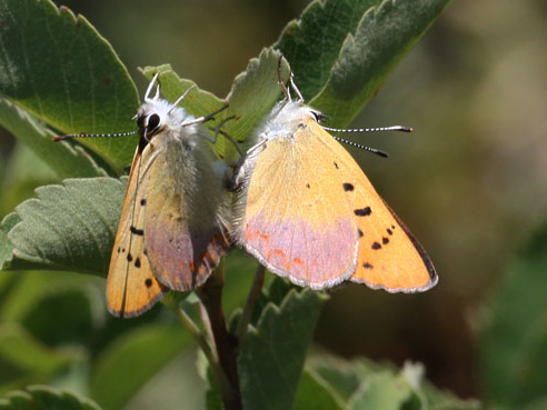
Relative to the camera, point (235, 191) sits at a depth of 0.10 metres.
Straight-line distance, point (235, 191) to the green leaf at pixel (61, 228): 0.02 metres.
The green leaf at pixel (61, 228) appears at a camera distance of 0.09 metres.
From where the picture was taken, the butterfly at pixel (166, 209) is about 0.10 metres away.
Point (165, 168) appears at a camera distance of 0.10 metres.
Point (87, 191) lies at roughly 0.09 metres from the camera.
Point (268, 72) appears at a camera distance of 0.09 metres.
